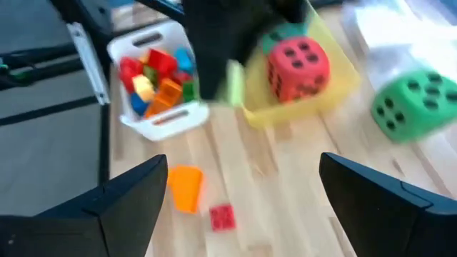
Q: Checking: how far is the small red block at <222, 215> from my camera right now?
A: 32.7 centimetres
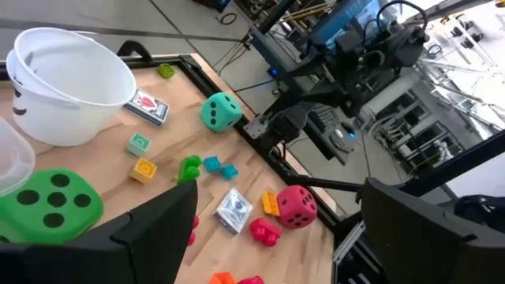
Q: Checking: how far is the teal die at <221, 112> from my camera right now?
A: 66.8 centimetres
